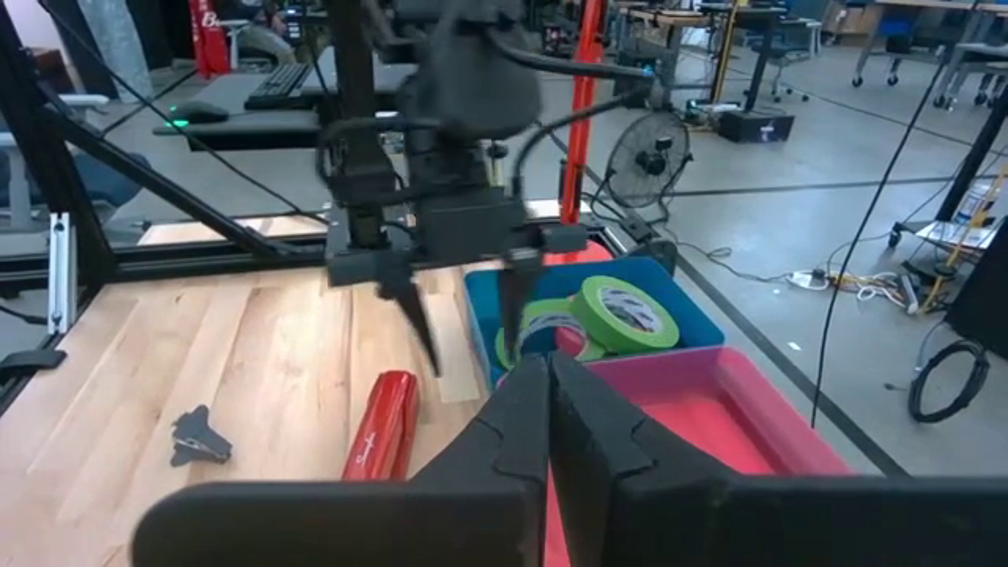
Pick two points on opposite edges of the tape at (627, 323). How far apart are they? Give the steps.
Actual span ≈ 10.6 cm
Edge pixels: (582, 290), (664, 348)
Span in the image = √((664 − 582)² + (348 − 290)²) = 100 px
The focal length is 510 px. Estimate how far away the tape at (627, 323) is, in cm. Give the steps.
Distance from the camera = focal length × actual span ÷ span in the image = 510 × 10.6 ÷ 100 = 54.1 cm
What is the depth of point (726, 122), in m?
4.32
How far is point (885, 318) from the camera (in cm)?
217.8
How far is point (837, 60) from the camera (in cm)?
652.0
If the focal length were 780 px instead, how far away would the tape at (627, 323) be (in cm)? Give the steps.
Distance from the camera = focal length × actual span ÷ span in the image = 780 × 10.6 ÷ 100 = 82.7 cm
